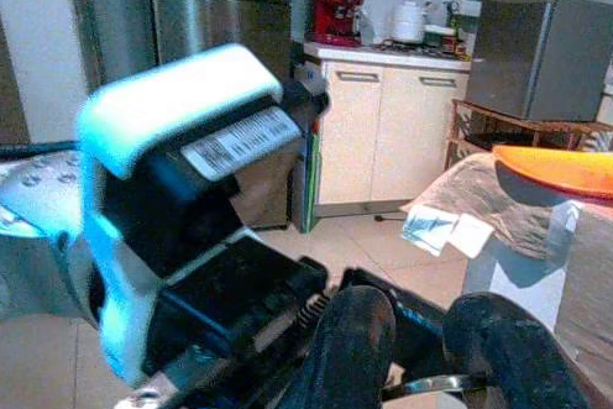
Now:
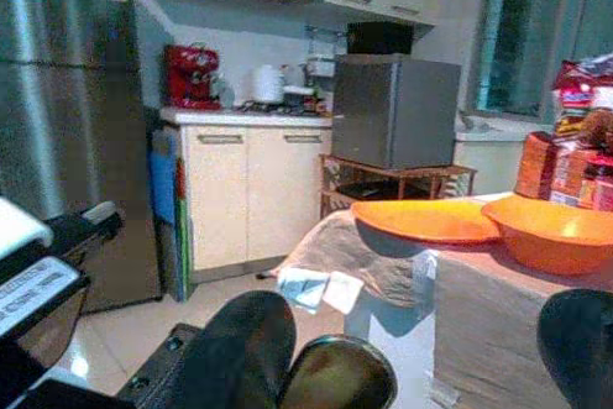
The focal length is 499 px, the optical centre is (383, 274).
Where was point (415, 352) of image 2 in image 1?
[538, 305]
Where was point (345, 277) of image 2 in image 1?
[475, 221]
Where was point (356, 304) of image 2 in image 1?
[483, 250]
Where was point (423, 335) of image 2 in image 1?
[549, 288]
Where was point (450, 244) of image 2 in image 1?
[597, 197]
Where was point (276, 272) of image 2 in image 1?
[406, 208]
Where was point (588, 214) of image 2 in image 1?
out of view
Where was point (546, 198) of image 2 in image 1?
out of view
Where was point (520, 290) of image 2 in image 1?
out of view
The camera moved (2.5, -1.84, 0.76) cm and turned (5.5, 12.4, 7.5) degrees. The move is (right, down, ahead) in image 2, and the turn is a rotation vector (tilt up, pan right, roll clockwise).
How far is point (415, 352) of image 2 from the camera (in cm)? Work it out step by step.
Match in image 1: (538, 305)
Lens distortion: small
With the camera's turn undone = (538, 305) rotated by (-5.5, -12.4, -7.5) degrees = (432, 338)
Disparity in x = 432 - 415 = 17 px
Pixels from centre = 432 - 383 = 49 px
Depth = (focal length * move right - pixels from centre * move ahead) / disparity = (499 * 2.5 - 49 * 0.76) / 17 = (1247.5 - 37.24) / 17 = 1210.26 / 17 = 71.2 cm
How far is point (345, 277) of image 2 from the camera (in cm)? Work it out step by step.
Match in image 1: (475, 221)
Lens distortion: small
With the camera's turn undone = (475, 221) rotated by (-5.5, -12.4, -7.5) degrees = (362, 265)
Disparity in x = 362 - 345 = 17 px
Pixels from centre = 362 - 383 = -21 px
Depth = (focal length * move right - pixels from centre * move ahead) / disparity = (499 * 2.5 - (-21) * 0.76) / 17 = (1247.5 - (-15.96)) / 17 = 1263.46 / 17 = 74.3 cm
